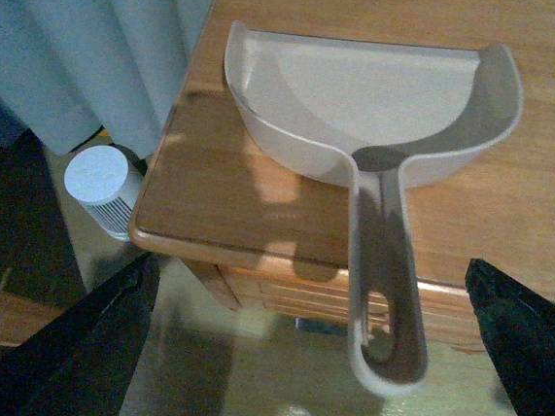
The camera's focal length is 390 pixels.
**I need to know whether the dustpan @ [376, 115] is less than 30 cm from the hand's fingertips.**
yep

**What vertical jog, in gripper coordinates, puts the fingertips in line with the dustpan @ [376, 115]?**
down: 3.8 cm

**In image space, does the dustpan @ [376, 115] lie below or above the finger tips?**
above

